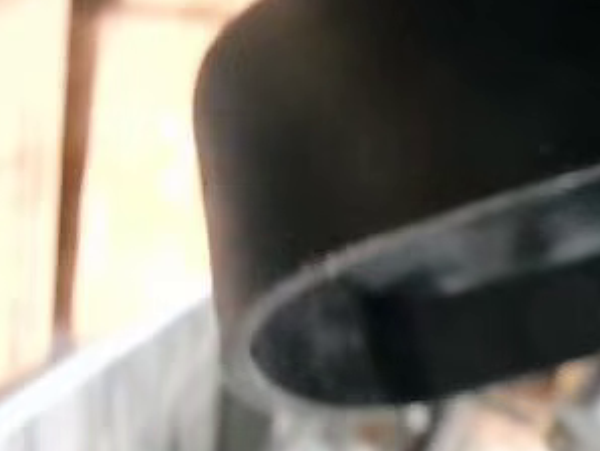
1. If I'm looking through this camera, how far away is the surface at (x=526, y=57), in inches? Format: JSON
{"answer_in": 4}
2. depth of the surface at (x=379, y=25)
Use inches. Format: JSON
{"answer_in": 4}
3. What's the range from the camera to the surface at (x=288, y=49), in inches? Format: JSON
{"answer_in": 5}
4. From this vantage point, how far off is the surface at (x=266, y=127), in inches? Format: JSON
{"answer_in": 5}
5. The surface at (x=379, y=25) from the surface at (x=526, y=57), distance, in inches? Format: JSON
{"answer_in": 1}
